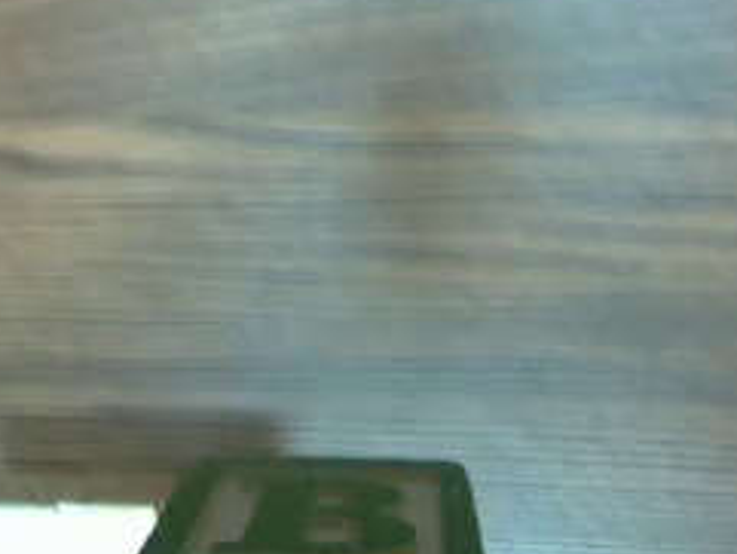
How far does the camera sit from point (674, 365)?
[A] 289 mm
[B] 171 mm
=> A
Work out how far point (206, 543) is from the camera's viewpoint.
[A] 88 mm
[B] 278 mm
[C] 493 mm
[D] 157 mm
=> A
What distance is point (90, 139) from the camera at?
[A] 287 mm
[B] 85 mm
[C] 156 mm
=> A
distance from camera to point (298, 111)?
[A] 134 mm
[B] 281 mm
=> B
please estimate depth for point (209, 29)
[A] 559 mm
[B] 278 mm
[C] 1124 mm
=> B
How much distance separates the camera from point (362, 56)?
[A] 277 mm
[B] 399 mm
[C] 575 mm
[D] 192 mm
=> A
